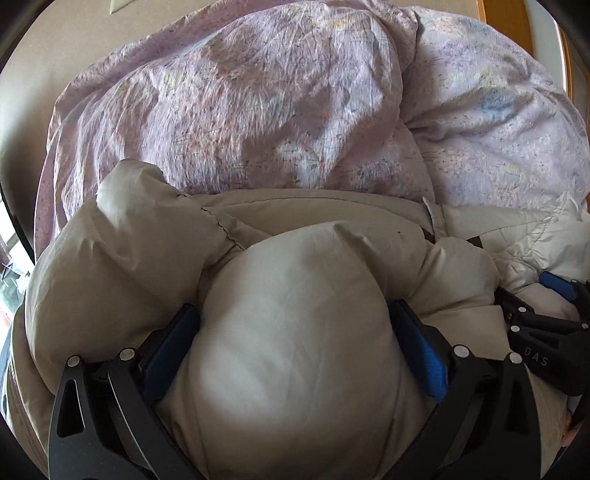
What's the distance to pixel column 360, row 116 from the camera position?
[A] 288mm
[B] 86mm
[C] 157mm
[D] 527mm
[C] 157mm
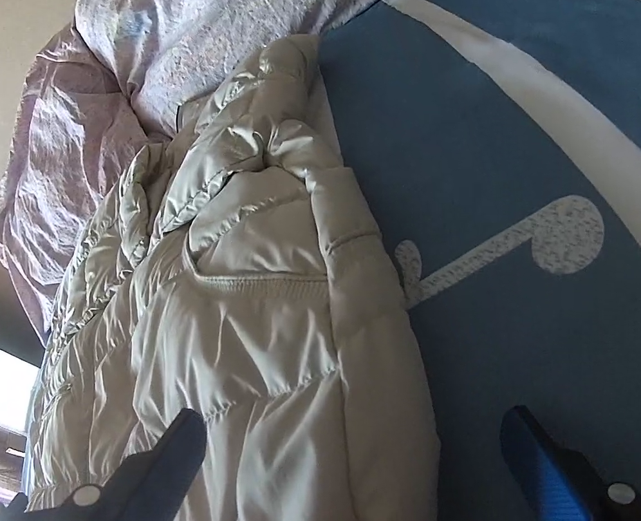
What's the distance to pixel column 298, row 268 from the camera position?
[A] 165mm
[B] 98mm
[A] 165mm
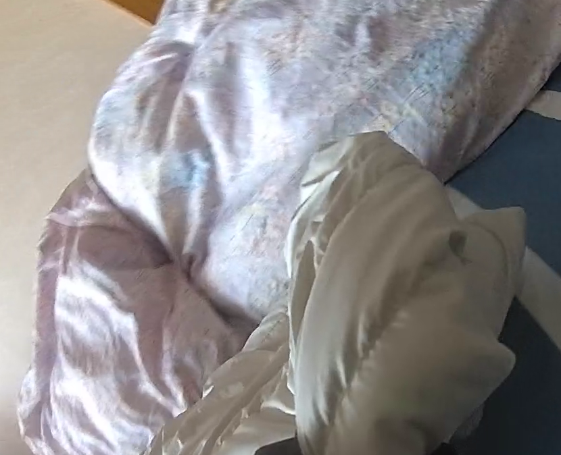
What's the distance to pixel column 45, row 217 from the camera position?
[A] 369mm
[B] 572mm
[B] 572mm
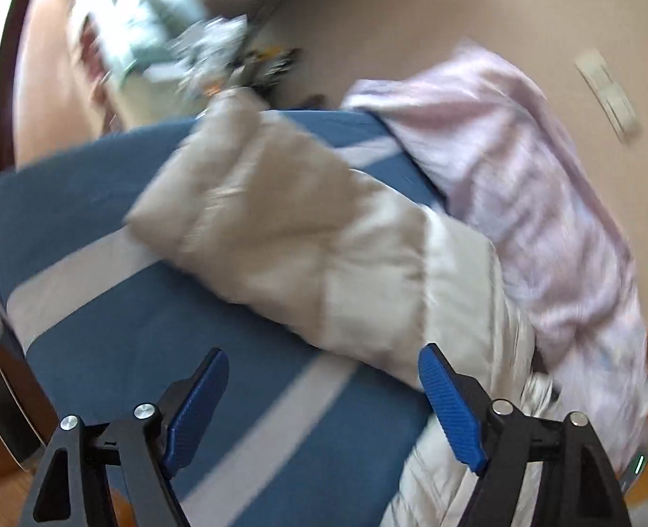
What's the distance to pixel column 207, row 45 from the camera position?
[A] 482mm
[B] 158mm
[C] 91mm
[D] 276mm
[A] 482mm
